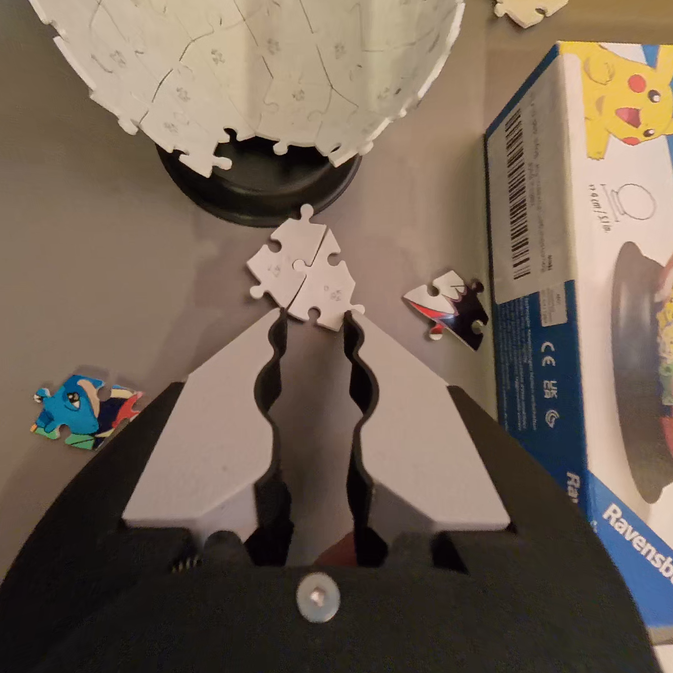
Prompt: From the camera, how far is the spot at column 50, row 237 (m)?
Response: 0.142 m.

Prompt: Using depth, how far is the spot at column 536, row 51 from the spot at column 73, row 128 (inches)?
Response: 8.5 in.

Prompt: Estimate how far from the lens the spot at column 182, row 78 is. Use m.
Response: 0.140 m.

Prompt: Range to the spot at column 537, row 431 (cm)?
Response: 13.9 cm.

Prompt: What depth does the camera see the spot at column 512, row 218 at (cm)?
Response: 15.4 cm.

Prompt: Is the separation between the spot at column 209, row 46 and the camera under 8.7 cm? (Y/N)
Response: N.

